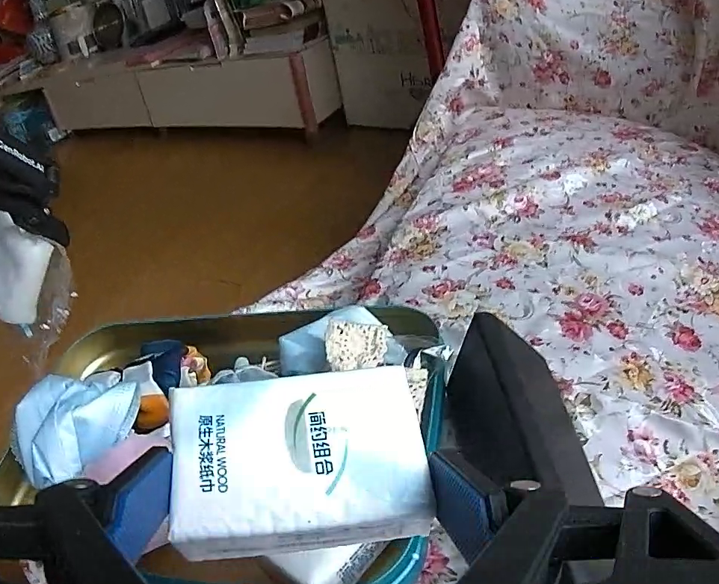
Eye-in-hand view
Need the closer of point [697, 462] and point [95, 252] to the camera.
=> Point [697, 462].
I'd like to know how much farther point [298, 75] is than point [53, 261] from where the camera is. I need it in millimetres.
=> About 1196mm.
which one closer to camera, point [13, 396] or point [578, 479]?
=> Point [578, 479].
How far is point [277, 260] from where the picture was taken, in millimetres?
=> About 1181mm.
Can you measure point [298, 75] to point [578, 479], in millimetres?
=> About 1450mm.
